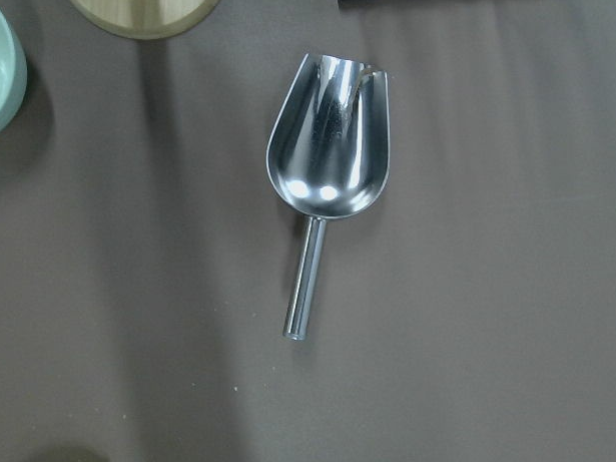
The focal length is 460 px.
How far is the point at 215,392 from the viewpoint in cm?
39.9

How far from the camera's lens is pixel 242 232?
401 mm

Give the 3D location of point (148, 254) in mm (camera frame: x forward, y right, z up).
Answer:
(398, -136, -20)

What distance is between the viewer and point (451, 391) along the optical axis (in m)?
0.406

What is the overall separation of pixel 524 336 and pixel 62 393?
40.3 centimetres

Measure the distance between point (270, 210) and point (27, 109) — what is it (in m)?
0.224

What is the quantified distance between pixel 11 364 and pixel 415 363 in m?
0.345

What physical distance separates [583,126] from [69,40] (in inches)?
17.95

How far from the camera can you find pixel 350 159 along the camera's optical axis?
380mm

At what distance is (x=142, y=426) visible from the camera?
39.7 centimetres

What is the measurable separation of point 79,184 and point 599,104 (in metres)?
0.462

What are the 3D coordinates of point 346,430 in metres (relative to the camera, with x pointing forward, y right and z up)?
(0.403, 0.033, -0.173)

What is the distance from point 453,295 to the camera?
406 mm

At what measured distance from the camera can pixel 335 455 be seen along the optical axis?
1.321 feet

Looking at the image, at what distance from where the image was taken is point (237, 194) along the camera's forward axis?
400 millimetres

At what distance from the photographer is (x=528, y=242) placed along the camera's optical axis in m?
0.409

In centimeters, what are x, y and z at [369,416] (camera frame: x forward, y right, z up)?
(40.4, 5.3, -16.1)

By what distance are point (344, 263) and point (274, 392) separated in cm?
12.7
